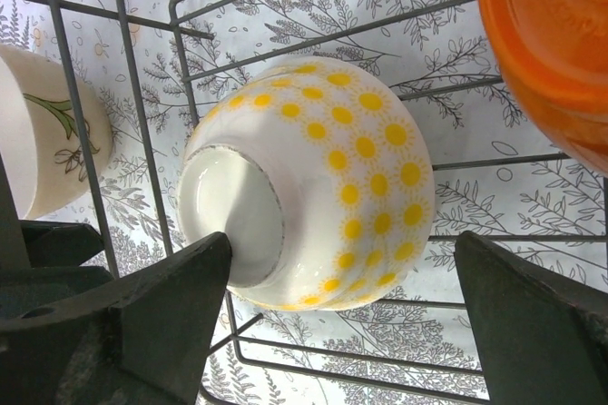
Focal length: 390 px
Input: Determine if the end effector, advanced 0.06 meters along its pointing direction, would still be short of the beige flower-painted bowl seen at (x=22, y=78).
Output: Yes.
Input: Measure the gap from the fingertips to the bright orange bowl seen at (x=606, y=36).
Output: The bright orange bowl seen at (x=606, y=36) sits 0.104 meters from the gripper's fingertips.
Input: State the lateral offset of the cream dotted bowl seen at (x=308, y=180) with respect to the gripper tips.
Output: To line the gripper up with the cream dotted bowl seen at (x=308, y=180), it needs to move 0.011 meters left.
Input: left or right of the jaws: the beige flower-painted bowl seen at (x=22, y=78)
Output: From the hand's current position, the beige flower-painted bowl seen at (x=22, y=78) is to the left.
